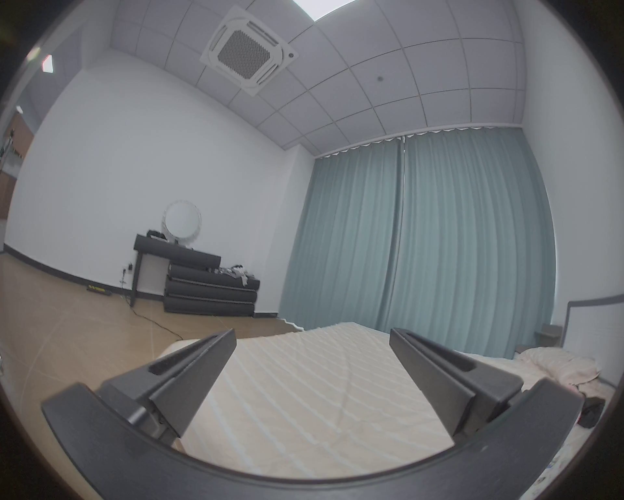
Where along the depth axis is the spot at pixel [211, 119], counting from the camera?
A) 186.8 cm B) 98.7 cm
A
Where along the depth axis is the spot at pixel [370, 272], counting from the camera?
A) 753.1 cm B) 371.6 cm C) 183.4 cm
C
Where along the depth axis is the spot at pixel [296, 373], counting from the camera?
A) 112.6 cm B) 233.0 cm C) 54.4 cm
C
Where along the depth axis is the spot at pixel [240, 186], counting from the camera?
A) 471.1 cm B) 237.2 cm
B
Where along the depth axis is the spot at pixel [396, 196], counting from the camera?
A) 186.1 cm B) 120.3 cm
A
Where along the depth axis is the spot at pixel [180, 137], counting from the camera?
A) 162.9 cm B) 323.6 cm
A
